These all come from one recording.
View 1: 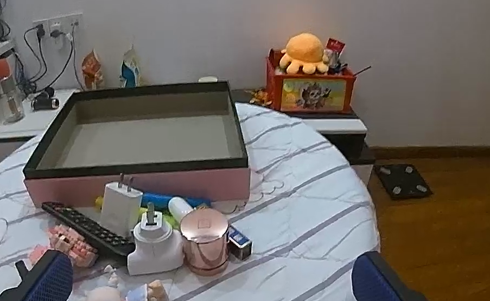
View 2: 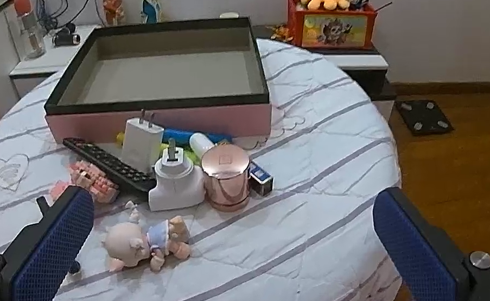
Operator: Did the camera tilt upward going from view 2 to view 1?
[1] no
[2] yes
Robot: 2
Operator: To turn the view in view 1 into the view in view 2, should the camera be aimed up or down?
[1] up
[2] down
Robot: 2
